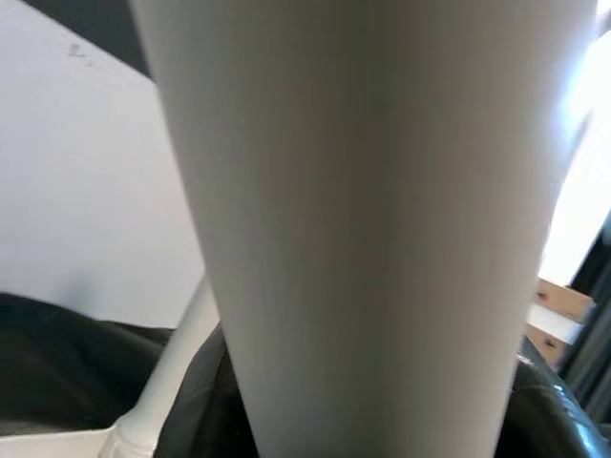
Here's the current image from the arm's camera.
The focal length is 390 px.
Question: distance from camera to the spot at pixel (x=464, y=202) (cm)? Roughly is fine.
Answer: around 4 centimetres

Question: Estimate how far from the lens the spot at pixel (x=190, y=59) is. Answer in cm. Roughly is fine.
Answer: around 4 centimetres

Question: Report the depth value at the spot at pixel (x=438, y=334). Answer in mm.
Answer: around 51 millimetres

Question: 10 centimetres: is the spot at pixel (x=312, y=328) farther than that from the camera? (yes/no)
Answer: no

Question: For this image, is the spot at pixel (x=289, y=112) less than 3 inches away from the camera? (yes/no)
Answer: yes

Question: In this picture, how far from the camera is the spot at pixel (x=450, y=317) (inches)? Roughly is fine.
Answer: around 2 inches

